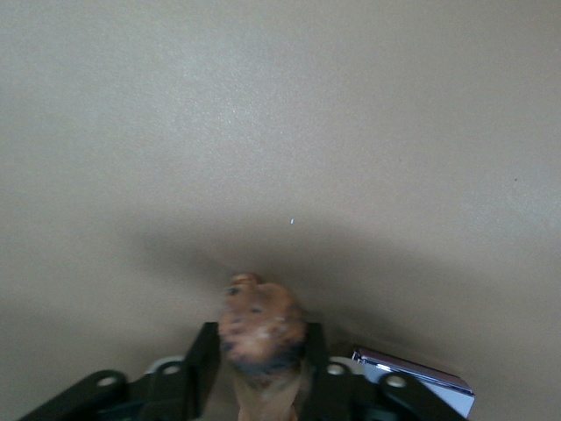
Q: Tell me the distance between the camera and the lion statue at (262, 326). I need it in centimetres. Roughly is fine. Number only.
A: 13
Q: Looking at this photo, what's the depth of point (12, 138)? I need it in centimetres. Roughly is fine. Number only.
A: 18
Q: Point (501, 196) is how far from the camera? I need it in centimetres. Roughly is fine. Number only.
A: 19
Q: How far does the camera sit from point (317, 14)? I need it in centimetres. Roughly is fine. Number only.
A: 18
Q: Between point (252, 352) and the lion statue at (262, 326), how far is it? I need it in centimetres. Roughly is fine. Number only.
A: 1
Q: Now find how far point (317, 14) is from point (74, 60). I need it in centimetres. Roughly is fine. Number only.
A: 13
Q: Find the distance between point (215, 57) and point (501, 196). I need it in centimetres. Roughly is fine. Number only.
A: 18
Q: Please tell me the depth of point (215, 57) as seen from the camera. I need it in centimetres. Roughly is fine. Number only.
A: 18
